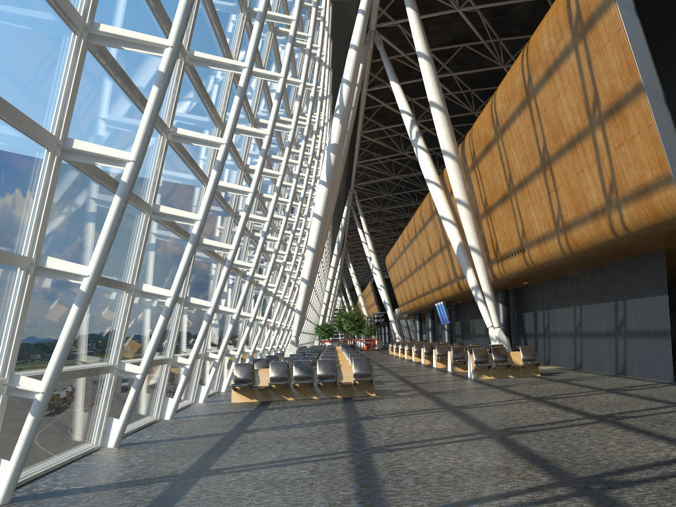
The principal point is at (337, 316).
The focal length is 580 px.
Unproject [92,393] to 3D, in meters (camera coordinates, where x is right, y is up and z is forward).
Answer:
(-3.17, -0.99, 7.51)

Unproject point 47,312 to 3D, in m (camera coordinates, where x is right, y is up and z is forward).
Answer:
(-2.96, 0.04, 5.93)

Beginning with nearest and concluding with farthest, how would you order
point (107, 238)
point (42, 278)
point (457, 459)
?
point (107, 238) → point (42, 278) → point (457, 459)

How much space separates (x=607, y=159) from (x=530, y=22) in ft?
79.2

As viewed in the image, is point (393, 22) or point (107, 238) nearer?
point (107, 238)

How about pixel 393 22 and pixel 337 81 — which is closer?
pixel 393 22

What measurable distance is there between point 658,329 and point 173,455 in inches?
460

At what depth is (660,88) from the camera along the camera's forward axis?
9.74m

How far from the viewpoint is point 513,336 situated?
24.7 meters

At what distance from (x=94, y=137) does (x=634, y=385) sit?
11832 millimetres

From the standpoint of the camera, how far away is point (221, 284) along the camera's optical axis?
35.1 ft

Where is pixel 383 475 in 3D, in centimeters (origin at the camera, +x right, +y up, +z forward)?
(44, -154, 565)

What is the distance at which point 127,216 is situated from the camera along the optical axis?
24.5 feet

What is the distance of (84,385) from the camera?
7.21m

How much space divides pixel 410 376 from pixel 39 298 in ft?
46.0

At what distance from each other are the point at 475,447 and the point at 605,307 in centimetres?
1131

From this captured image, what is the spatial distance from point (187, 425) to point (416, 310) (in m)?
34.4

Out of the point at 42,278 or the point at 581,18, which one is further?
the point at 581,18

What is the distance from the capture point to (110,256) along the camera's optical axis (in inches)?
283

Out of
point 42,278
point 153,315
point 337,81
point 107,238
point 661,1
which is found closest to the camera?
point 107,238

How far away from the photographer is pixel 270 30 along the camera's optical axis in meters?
13.6

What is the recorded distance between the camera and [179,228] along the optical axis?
374 inches

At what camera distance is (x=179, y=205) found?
31.2ft
